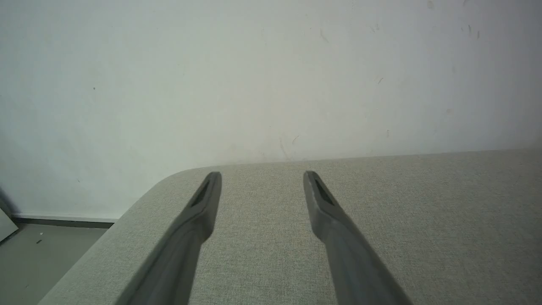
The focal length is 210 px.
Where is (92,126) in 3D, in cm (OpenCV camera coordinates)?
(-56.7, -6.4, 65.1)

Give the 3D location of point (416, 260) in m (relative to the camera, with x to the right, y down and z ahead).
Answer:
(0.141, 0.110, 0.194)

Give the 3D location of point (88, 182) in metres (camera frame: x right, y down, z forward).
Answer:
(-0.723, 0.142, 0.809)

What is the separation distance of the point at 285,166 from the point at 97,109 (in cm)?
60.5

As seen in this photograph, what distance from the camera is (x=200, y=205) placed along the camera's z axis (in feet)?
0.275

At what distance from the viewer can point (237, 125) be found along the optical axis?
1.894 feet

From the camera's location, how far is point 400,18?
1.287ft

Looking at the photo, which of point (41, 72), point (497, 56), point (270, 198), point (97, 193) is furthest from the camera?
point (97, 193)

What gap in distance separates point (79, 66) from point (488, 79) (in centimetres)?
100.8

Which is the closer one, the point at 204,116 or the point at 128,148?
the point at 204,116

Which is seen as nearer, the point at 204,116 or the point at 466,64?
the point at 466,64

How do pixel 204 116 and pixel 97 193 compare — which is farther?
pixel 97 193

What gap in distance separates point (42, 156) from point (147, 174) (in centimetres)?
47.7

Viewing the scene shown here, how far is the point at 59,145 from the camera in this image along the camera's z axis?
2.382 feet

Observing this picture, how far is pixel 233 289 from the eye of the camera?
0.210m

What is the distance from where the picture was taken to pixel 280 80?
1.622ft

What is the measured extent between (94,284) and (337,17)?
0.590 metres

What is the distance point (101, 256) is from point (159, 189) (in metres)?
0.165

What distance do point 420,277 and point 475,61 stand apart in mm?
470

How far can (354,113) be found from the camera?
506mm

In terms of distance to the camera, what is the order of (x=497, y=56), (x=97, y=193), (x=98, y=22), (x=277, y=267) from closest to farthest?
1. (x=277, y=267)
2. (x=497, y=56)
3. (x=98, y=22)
4. (x=97, y=193)

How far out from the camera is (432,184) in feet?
0.939

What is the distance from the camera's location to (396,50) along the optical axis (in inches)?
16.60
